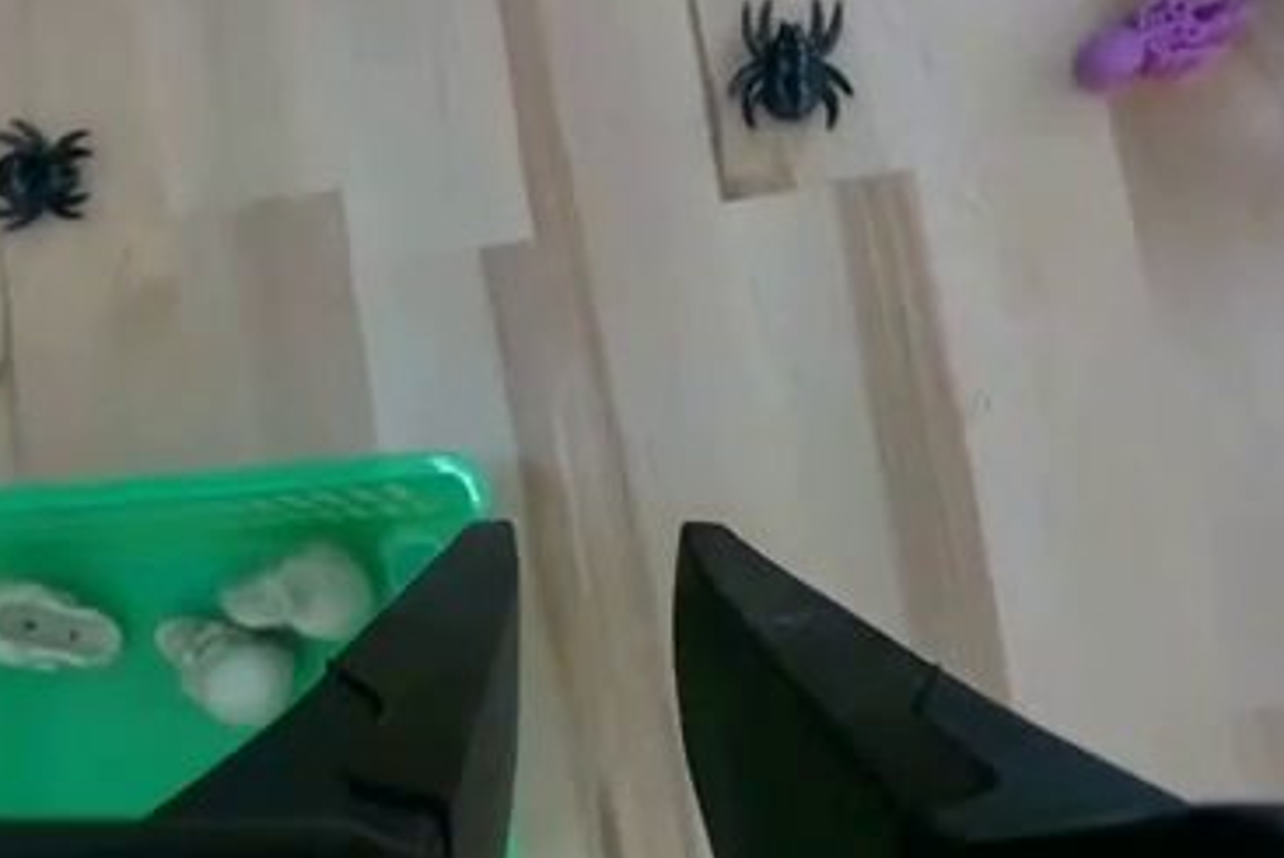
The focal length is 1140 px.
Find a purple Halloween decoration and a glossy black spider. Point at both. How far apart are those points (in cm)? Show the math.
Purple Halloween decoration: at (1173, 36), depth: about 23.9 cm
Glossy black spider: at (40, 169), depth: about 27.8 cm
Gap across the image: about 25.7 cm
Depth gap = 27.8 - 23.9 = 3.9 cm
Straight-line distance = sqrt(gap across the image^2 + depth gap^2) = sqrt(25.7^2 + 3.9^2) = 26.0 cm
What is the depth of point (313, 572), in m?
0.245
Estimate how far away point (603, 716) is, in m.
0.253
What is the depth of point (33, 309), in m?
0.277
